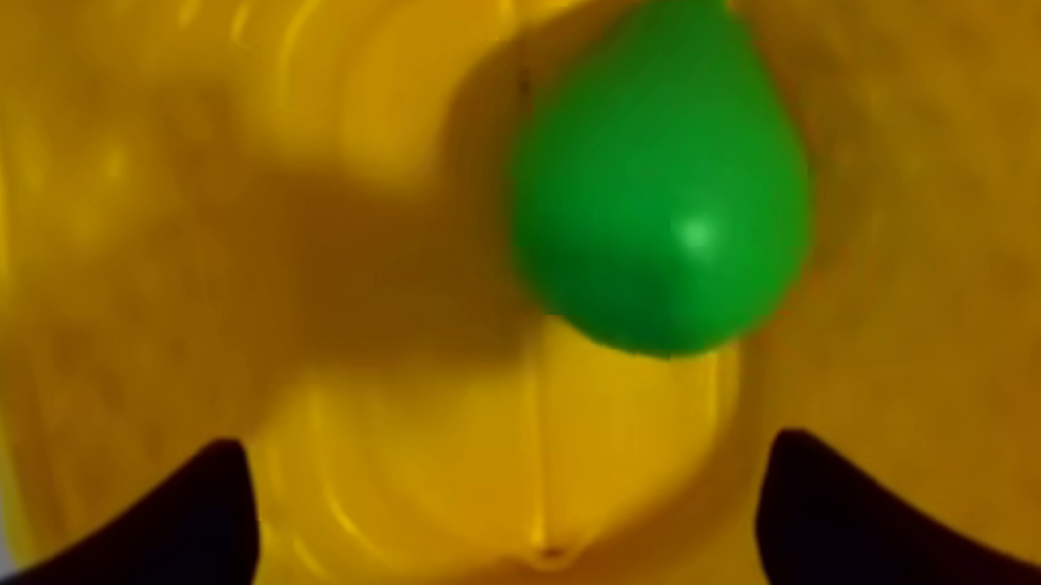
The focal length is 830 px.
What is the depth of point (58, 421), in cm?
12.5
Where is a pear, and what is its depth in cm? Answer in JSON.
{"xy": [660, 172], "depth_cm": 14.1}
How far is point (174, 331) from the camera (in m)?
0.167
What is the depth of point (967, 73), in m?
0.141
